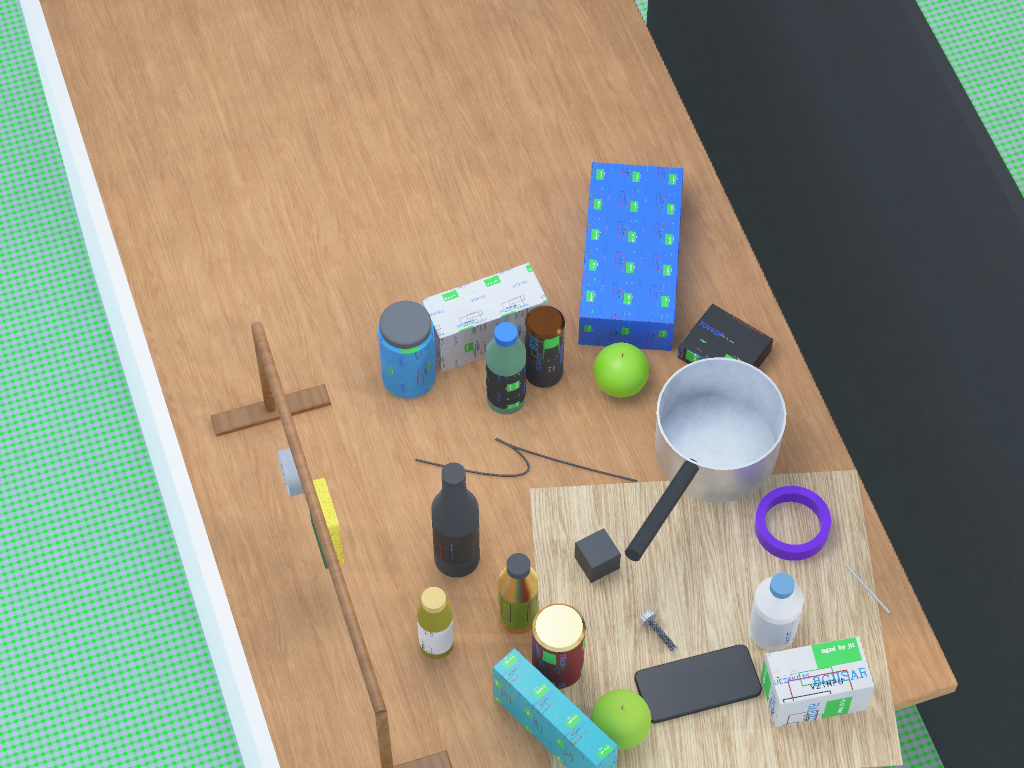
Operator: From the viewpoint of this shot, is the bottle at (455, 524) under 4 feet away?
Robot: No.
Operator: From the viewpoint of this shot, is the block at (597, 555) under 6 feet away?
Robot: No.
Operator: From the viewpoint of this shot, is the surface at (398, 365) under 20 feet away?
Robot: Yes.
Operator: From the viewpoint of this shot, is the surface at (933, 109) under 20 feet away?
Robot: Yes.
Operator: From the viewpoint of this shot, is the surface at (435, 657) under 20 feet away?
Robot: Yes.
Operator: From the viewpoint of this shot, is the surface at (787, 302) under 28 feet away?
Robot: Yes.
